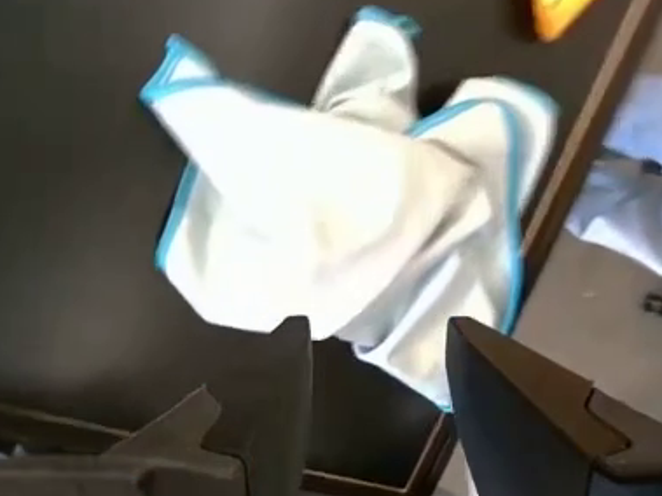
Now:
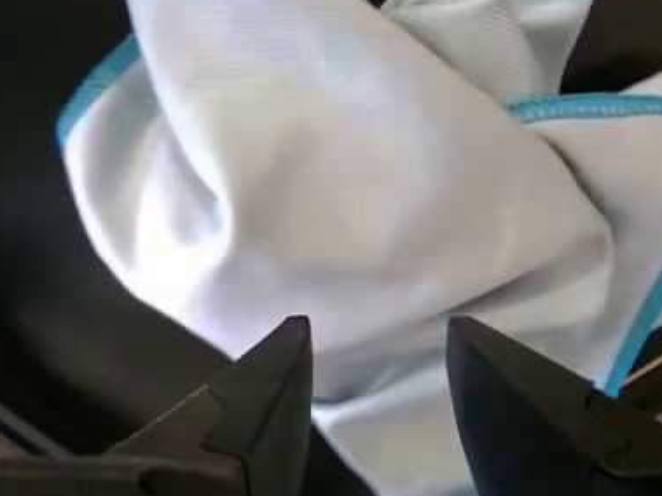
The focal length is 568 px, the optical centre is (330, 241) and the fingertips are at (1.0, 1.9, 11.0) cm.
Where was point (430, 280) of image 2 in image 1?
[411, 232]
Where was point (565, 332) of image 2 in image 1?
[478, 233]
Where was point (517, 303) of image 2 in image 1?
[451, 228]
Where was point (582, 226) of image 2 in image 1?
[462, 176]
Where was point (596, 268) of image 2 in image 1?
[477, 194]
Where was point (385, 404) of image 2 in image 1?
[407, 330]
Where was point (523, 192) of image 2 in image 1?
[431, 172]
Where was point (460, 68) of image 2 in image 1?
[376, 126]
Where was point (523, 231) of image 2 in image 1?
[439, 190]
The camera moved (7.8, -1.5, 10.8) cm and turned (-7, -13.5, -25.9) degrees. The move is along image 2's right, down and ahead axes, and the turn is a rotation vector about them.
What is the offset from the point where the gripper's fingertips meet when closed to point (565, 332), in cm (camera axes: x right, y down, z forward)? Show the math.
In image 1: (478, 233)
Lens distortion: small
Without the rotation = (478, 233) rotated by (7, 13.5, 25.9) degrees = (632, 265)
Parallax in x = 632 − 565 = 67 px
Pixels from centre = 632 − 330 = 302 px
Depth = (focal length × move right − pixels from centre × move ahead) ÷ parallax = (568 × 7.8 − 302 × 10.8) ÷ 67 = (4430.4 − 3261.6) ÷ 67 = 1168.8 ÷ 67 = 17.4 cm
Right of the camera = (x − centre x) × depth ÷ focal length = (565 − 330) × 17.4 ÷ 568 = 7.2 cm
Down from the camera = (y − centre y) × depth ÷ focal length = (332 − 241) × 17.4 ÷ 568 = 2.8 cm
From the fingertips = (right, down, depth) − fingertips = (7.2, 2.8, 17.4) − (1.0, 1.9, 11.0) = (6.2, 0.9, 6.4) cm
Between the fingers? no
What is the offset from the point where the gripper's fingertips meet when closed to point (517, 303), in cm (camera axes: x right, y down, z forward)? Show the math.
In image 1: (451, 228)
Lens distortion: small
Without the rotation = (451, 228) rotated by (7, 13.5, 25.9) degrees = (606, 247)
Parallax in x = 606 − 517 = 89 px
Pixels from centre = 606 − 330 = 276 px
Depth = (focal length × move right − pixels from centre × move ahead) ÷ parallax = (568 × 7.8 − 276 × 10.8) ÷ 89 = (4430.4 − 2980.8) ÷ 89 = 1449.6 ÷ 89 = 16.3 cm
Right of the camera = (x − centre x) × depth ÷ focal length = (517 − 330) × 16.3 ÷ 568 = 5.4 cm
Down from the camera = (y − centre y) × depth ÷ focal length = (303 − 241) × 16.3 ÷ 568 = 1.8 cm
From the fingertips = (right, down, depth) − fingertips = (5.4, 1.8, 16.3) − (1.0, 1.9, 11.0) = (4.4, -0.1, 5.3) cm
Between the fingers? no
